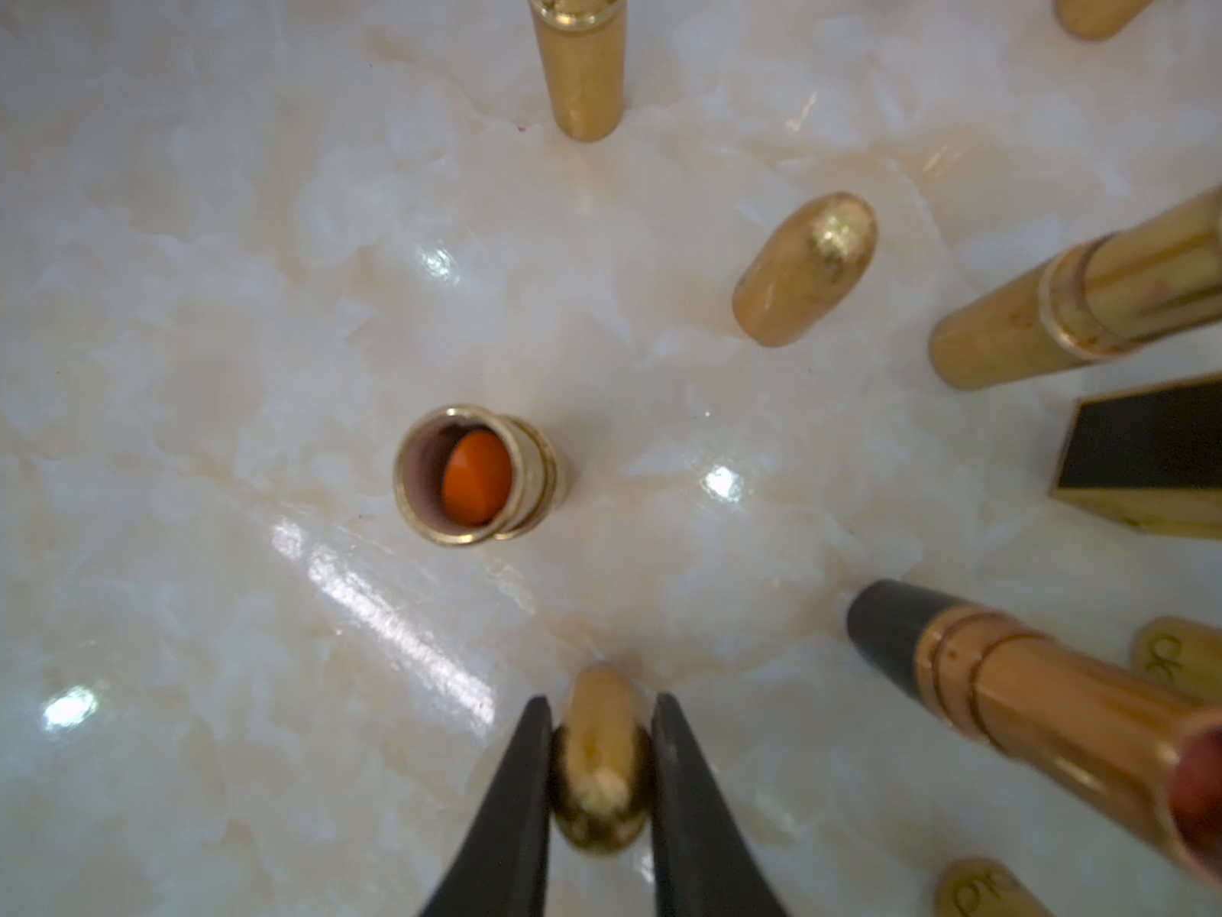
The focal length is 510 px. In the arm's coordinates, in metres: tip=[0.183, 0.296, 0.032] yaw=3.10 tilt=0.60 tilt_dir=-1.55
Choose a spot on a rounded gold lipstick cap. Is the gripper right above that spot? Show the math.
Rounded gold lipstick cap: at (599, 763)
Going straight down, the gripper lands at: (603, 732)
Error right in the picture ≈ 0.000 m
Error up in the picture ≈ 0.003 m
Picture right, in the arm's axes = (cos(yaw), sin(yaw)) = (cos(3.10), sin(3.10)) = (-0.999, 0.042)
Picture up, in the arm's axes = (-sin(yaw), cos(yaw)) = (-0.042, -0.999)
Move = error right · picture right + error up · picture up = 0.000 · (-0.999, 0.042) + 0.003 · (-0.042, -0.999) = (0.000, -0.003) m
Goal = tip + move = (0.183, 0.296) + (0.000, -0.003) = (0.183, 0.293) m
Length of the move = √(0.000² + (-0.003)²) = 0.003 m
Lined up (within 0.02 m)? 0.003 < 0.02, so yes
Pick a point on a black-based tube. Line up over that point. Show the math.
Black-based tube: at (1074, 715)
Going straight down, the gripper lands at: (603, 732)
Error right in the picture ≈ 0.057 m
Error up in the picture ≈ 0.015 m
Picture right, in the arm's axes = (cos(yaw), sin(yaw)) = (cos(3.10), sin(3.10)) = (-0.999, 0.042)
Picture up, in the arm's axes = (-sin(yaw), cos(yaw)) = (-0.042, -0.999)
Move = error right · picture right + error up · picture up = 0.057 · (-0.999, 0.042) + 0.015 · (-0.042, -0.999) = (-0.058, -0.013) m
Goal = tip + move = (0.183, 0.296) + (-0.058, -0.013) = (0.125, 0.283) m
Length of the move = √((-0.058)² + (-0.013)²) = 0.059 m
Already lined up (within 0.02 m)? 0.059 ≥ 0.02, so no
